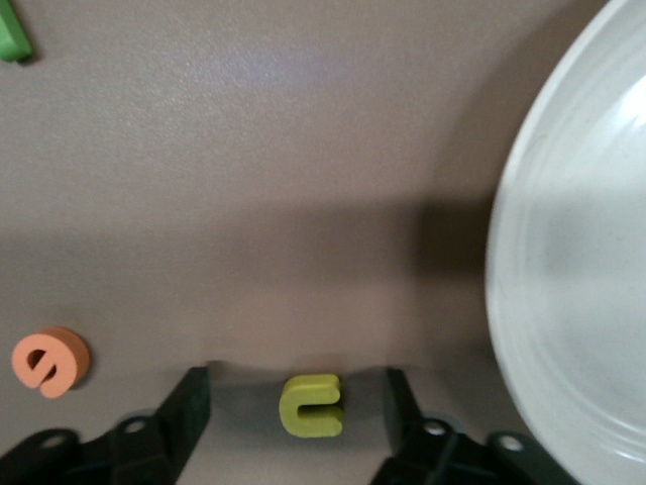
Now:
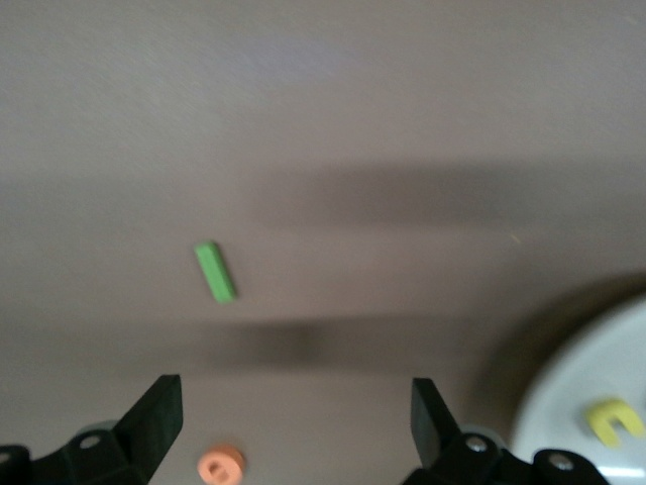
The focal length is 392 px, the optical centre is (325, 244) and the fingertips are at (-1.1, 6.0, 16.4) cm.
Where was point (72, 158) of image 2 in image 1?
out of view
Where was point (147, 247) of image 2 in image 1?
out of view
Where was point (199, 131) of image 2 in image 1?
out of view
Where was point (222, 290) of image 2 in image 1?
[6, 38]
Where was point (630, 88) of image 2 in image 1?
out of view
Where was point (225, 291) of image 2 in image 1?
[11, 41]
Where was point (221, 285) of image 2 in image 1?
[4, 32]
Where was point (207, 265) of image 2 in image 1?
out of view
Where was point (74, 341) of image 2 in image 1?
out of view
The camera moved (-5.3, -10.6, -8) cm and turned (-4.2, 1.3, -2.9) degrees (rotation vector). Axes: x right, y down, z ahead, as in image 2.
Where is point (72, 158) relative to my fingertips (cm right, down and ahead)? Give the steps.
Match in image 1: out of view, so can't triangulate
Estimated depth ≈ 19.3 cm
Right of the camera ≈ -12.6 cm
Down from the camera ≈ -4.3 cm
From the fingertips = (right, down, depth) - fingertips = (-12.6, -4.3, 19.3) - (-1.1, 6.0, 16.4) = (-11.5, -10.3, 2.9) cm
If I closed now, would that point be between the fingertips? no
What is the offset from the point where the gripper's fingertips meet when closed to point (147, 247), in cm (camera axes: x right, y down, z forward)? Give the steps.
Match in image 1: out of view, so can't triangulate
Estimated depth ≈ 20.4 cm
Right of the camera = (x - centre x) × depth / focal length = (147 - 325) × 20.4 / 392 = -9.3 cm
Down from the camera = (y - centre y) × depth / focal length = (247 - 244) × 20.4 / 392 = 0.2 cm
From the fingertips = (right, down, depth) - fingertips = (-9.3, 0.2, 20.4) - (-1.1, 6.0, 16.4) = (-8.2, -5.8, 4.0) cm
If I closed now, would that point be between the fingertips? no
